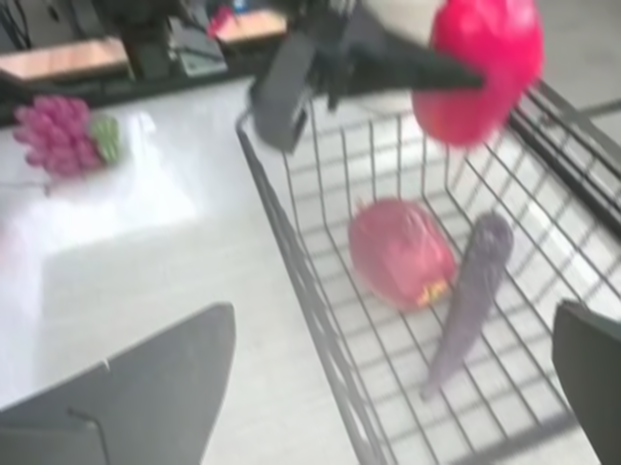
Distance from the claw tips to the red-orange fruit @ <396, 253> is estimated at 0.23 m.
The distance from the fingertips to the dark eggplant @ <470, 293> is 0.25 m.
